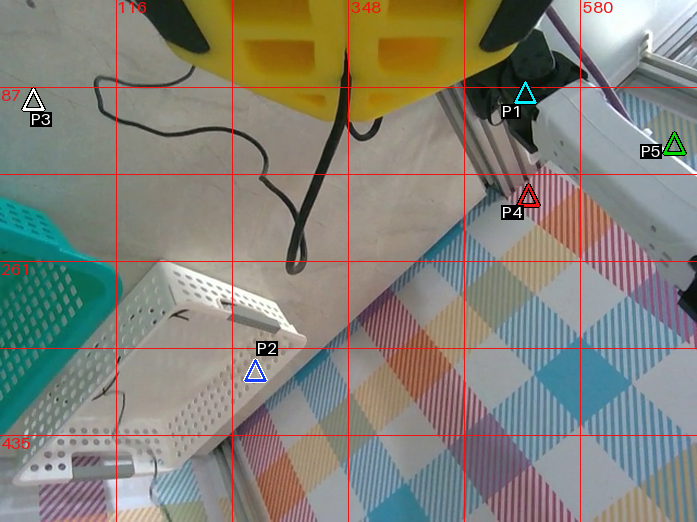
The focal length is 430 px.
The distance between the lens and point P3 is 31.2 centimeters.
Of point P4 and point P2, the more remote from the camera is point P4.
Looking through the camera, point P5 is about 64.6 centimeters away.
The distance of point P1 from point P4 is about 36.6 centimeters.
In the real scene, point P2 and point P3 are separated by 40.1 centimeters, point to point.
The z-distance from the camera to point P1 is 39.9 centimeters.
